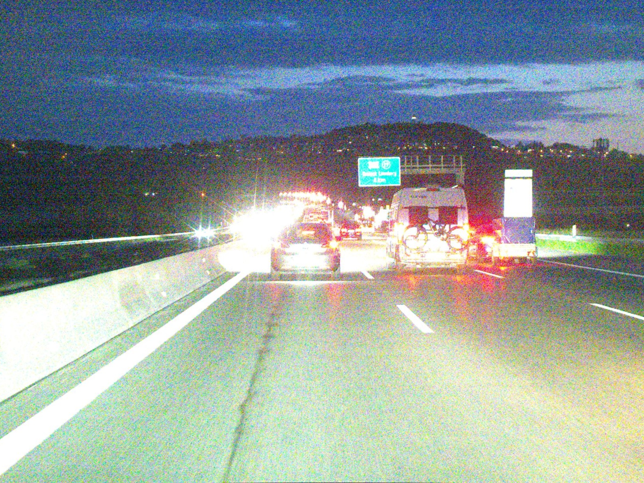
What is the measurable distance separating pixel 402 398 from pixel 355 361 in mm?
3064

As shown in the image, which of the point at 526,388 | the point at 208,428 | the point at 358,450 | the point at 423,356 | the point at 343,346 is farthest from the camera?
the point at 343,346

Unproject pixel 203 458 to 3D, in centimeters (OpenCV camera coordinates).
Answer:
(-76, 138, 886)

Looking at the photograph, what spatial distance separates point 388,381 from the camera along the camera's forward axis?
12972 mm

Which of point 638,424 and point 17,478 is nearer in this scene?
point 17,478

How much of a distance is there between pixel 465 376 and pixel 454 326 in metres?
5.97

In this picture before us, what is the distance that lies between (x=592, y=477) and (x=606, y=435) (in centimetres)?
153

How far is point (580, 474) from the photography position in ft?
27.2

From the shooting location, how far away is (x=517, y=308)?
23484 millimetres

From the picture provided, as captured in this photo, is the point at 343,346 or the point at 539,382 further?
the point at 343,346

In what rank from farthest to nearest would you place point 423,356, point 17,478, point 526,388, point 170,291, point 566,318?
1. point 170,291
2. point 566,318
3. point 423,356
4. point 526,388
5. point 17,478

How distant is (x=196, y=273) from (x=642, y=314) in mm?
11205

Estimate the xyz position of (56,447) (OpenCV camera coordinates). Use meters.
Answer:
(-1.76, 1.36, 9.19)

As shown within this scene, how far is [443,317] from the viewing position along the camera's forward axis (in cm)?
2116

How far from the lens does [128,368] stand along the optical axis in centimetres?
1409

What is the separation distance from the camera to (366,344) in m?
16.8

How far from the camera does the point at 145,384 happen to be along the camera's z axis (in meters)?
12.7

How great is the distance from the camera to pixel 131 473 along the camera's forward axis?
8274 millimetres

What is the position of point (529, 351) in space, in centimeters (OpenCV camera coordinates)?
(238, 126, 1586)

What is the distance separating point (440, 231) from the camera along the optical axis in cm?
3728

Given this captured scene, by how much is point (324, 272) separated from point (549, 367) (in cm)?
1967

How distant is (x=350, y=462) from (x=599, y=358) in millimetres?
7095
